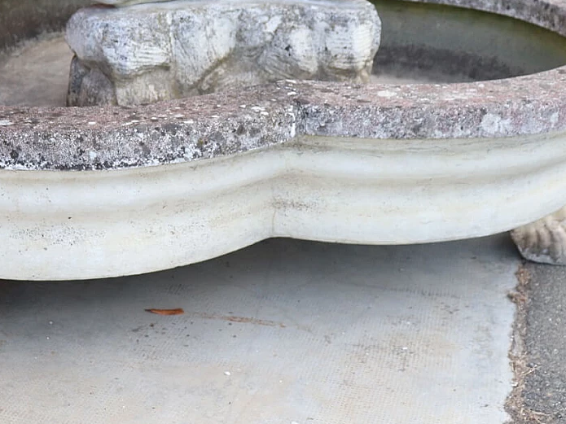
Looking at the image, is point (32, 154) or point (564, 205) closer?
point (32, 154)

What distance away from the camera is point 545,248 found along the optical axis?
2.84m

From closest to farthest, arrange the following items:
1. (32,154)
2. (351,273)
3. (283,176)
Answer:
1. (32,154)
2. (283,176)
3. (351,273)

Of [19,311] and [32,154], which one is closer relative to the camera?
[32,154]

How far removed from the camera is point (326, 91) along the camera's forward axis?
221 cm

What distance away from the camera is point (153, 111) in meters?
2.02

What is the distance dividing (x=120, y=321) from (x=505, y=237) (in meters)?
1.16

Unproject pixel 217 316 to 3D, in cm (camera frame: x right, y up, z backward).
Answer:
(-16, -25, -249)

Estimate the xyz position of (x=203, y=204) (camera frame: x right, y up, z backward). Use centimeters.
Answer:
(-17, 2, -220)

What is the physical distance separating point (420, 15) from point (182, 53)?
3.67ft

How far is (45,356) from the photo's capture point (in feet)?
7.50

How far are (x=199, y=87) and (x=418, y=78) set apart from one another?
1.03m

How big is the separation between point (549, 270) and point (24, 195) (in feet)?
4.87

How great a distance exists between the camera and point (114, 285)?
8.55 feet

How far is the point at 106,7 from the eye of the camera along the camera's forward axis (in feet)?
8.32

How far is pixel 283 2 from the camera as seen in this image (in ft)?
8.65

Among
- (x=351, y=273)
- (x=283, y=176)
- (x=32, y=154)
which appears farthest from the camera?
(x=351, y=273)

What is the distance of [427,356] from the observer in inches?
93.5

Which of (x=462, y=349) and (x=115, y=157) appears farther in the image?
(x=462, y=349)

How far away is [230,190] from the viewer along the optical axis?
221 centimetres

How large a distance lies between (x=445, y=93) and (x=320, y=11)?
547 millimetres

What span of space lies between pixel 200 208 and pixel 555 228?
3.73 ft

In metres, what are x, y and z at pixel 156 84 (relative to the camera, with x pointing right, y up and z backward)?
(-0.31, 0.32, -2.56)
